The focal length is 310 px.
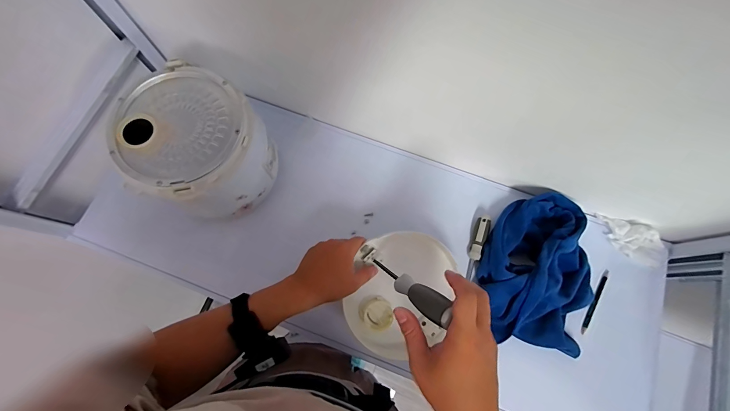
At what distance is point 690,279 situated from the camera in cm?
67.5

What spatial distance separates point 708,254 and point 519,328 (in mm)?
360

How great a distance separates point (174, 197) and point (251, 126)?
0.483 feet

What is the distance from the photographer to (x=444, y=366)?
0.30 m

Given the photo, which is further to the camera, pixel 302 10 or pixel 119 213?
pixel 119 213

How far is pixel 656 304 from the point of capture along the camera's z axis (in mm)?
593

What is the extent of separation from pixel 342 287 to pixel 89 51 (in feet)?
2.10

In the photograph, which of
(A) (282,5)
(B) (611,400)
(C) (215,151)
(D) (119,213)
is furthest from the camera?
(D) (119,213)

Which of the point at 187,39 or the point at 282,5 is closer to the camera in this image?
the point at 282,5

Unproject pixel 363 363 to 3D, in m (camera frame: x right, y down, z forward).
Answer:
(-0.009, 0.698, 1.388)

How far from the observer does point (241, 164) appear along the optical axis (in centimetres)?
46.0

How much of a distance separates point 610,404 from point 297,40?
88.1 centimetres

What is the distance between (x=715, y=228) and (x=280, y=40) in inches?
32.17

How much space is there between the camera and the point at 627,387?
22.40 inches

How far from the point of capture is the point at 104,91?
0.59 metres

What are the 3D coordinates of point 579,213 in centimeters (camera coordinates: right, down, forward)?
(39.6, 1.5, 58.1)

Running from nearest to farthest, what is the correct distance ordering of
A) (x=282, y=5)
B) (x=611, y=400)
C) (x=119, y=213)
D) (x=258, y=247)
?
(x=282, y=5) → (x=611, y=400) → (x=119, y=213) → (x=258, y=247)

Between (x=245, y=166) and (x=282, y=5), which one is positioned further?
(x=282, y=5)

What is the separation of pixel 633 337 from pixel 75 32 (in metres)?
1.16

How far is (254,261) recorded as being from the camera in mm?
983

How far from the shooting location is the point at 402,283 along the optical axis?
0.43 metres

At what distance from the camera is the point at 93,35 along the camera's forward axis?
1.899 feet

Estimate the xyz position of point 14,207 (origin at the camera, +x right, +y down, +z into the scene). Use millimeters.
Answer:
(-585, 3, 525)
